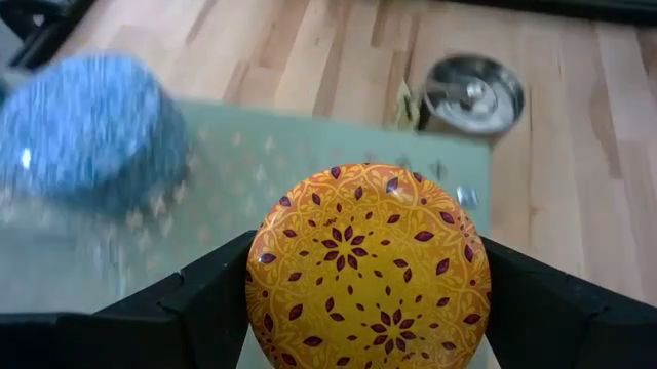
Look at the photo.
**Question:** How far apart are the fingertips and the orange holder at (366,269) (inches)? No need to be exact.
**Answer:** Roughly 1 in.

